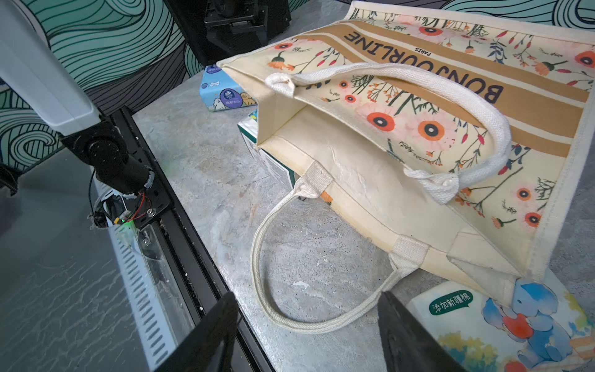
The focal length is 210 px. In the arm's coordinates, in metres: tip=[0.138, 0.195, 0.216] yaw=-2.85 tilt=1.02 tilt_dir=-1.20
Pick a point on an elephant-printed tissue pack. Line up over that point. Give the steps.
Elephant-printed tissue pack: at (502, 329)
Where the gripper would land: (325, 315)
Error right in the image ≈ 0.171 m
Error up in the image ≈ -0.011 m
Image right, in the arm's axes = (cos(yaw), sin(yaw)) = (cos(-2.85), sin(-2.85)) = (-0.958, -0.287)
Image up, in the arm's axes = (-sin(yaw), cos(yaw)) = (0.287, -0.958)
Move = error right × image right + error up × image up = 0.171 × (-0.958, -0.287) + (-0.011) × (0.287, -0.958) = (-0.167, -0.039) m
New position = tip + move = (0.138, 0.195) + (-0.167, -0.039) = (-0.029, 0.156) m
Length of the move = √((-0.167)² + (-0.039)²) = 0.171 m
Lined up before moving (within 0.02 m)? 0.171 ≥ 0.02, so no
